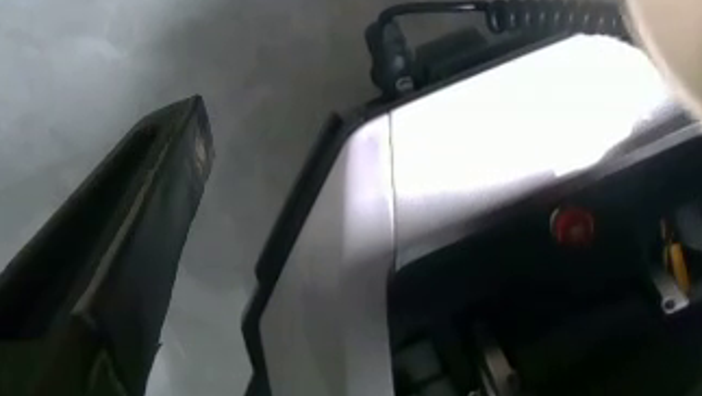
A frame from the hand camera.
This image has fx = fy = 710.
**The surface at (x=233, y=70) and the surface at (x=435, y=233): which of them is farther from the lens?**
surface at (x=233, y=70)

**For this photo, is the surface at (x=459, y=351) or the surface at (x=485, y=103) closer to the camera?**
surface at (x=485, y=103)

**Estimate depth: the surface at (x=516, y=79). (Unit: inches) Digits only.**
17.3

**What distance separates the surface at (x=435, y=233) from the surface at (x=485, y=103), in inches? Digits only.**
3.5

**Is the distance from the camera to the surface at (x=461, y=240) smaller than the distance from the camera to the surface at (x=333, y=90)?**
yep

